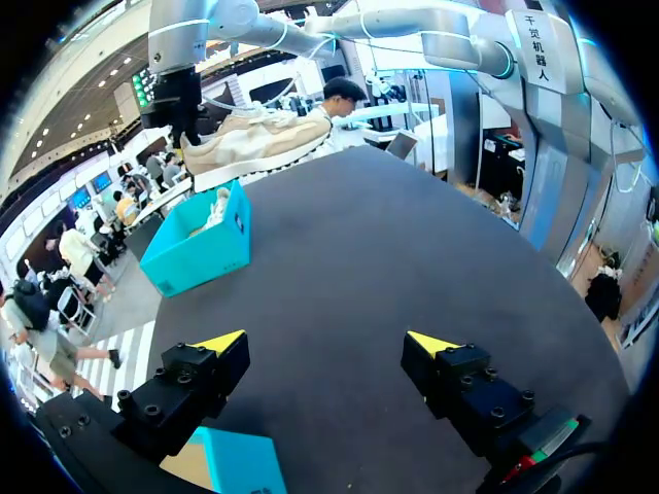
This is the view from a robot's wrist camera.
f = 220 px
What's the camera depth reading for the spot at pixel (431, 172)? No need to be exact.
About 76 inches.
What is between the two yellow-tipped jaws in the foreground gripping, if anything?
Nothing; they are apart and empty
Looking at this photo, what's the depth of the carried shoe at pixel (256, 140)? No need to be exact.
About 12 inches.
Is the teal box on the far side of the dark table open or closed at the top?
It is open at the top.
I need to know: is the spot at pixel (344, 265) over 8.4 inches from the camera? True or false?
True.
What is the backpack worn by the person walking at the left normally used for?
Carrying belongings
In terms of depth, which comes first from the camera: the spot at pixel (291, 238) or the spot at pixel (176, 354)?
The spot at pixel (176, 354).
